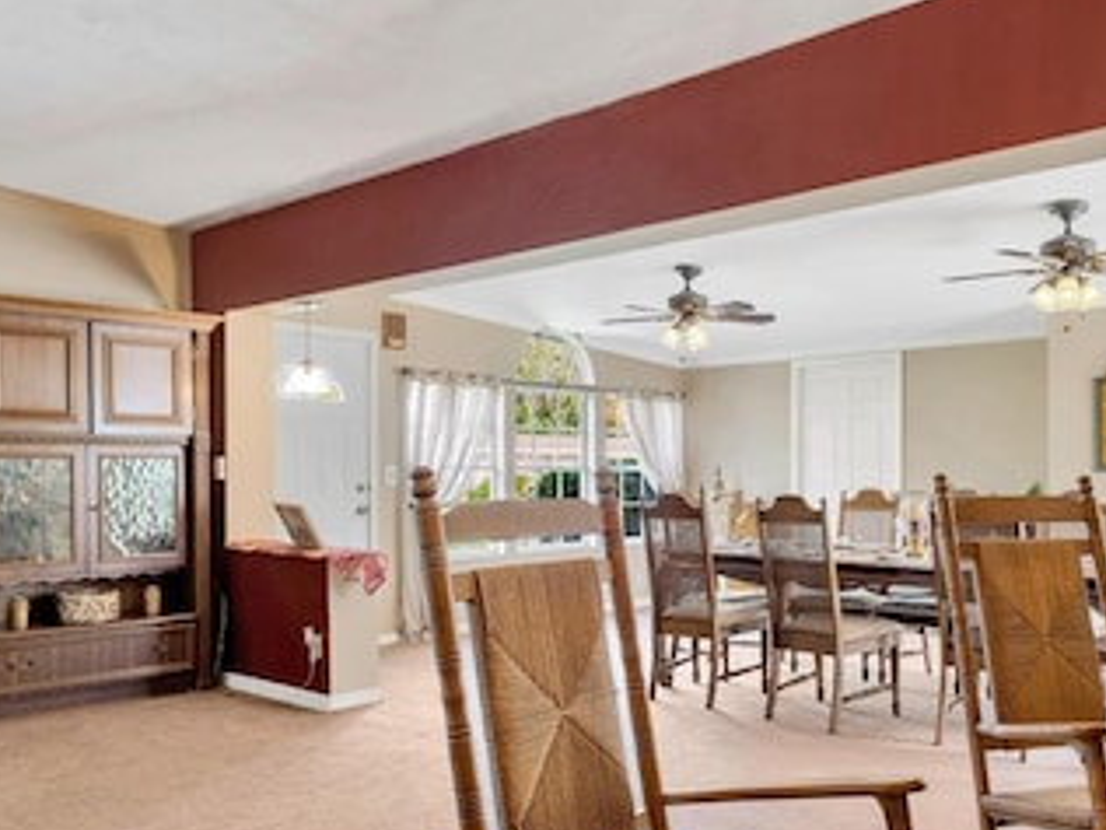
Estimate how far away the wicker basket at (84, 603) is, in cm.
543.0
